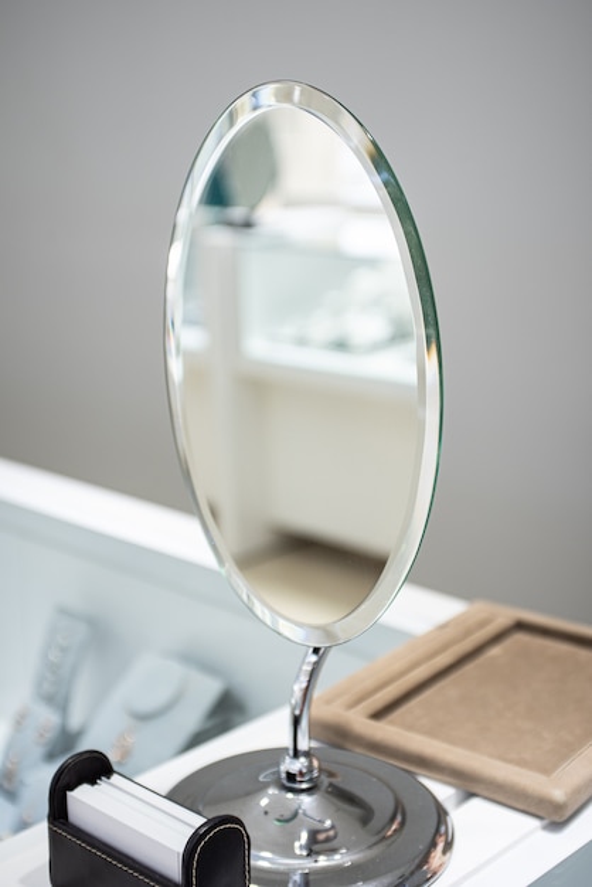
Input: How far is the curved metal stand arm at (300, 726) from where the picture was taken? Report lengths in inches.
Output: Its depth is about 35.9 in.
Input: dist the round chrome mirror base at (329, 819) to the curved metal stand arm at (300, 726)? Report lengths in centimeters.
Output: ~5.0 cm
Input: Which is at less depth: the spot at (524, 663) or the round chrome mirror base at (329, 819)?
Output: It looks like the round chrome mirror base at (329, 819) is nearer.
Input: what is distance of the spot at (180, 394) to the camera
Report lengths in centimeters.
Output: Around 97.3 cm.
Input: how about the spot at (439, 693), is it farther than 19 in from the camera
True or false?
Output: true
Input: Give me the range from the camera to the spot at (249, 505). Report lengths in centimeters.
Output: Roughly 103.1 cm from the viewpoint.
